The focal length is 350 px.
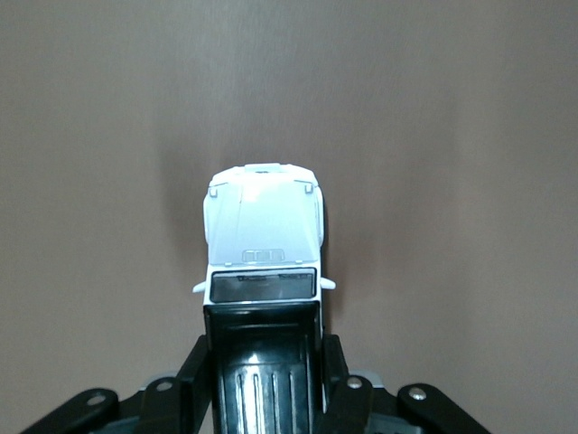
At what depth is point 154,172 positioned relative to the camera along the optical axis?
0.548 feet

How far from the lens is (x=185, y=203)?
16.9 cm

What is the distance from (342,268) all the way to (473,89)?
10.6 centimetres

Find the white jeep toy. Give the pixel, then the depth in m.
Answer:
(262, 244), 0.145 m

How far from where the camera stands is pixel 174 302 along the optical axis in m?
0.175

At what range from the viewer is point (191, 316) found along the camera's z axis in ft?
0.576

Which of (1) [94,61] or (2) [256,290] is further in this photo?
(1) [94,61]

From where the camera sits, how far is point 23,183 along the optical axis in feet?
0.546

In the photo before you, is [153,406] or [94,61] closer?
[153,406]

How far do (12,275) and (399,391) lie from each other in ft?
0.607

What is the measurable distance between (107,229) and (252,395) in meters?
0.104

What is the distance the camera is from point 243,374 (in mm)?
134

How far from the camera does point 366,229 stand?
0.172m

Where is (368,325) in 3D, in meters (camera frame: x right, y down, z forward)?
(0.039, 0.053, 0.178)

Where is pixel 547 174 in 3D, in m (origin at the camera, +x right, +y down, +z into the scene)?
(0.126, -0.023, 0.171)

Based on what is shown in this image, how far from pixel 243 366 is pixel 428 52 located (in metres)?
0.161

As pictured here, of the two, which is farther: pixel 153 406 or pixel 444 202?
pixel 444 202

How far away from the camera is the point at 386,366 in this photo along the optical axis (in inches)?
7.13
